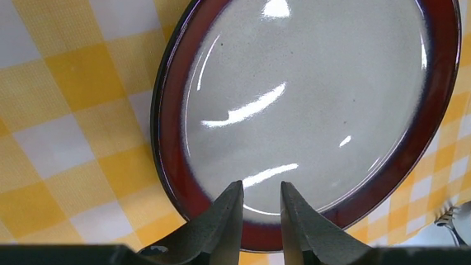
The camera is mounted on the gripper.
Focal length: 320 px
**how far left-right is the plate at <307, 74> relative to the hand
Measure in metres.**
Right: 0.026 m

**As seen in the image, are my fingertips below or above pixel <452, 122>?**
Below

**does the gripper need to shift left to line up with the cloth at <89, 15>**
Yes

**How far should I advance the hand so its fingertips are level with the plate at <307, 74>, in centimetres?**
6.7 cm

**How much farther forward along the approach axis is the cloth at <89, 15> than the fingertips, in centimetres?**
4.4 cm

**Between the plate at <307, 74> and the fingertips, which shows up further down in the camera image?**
The fingertips

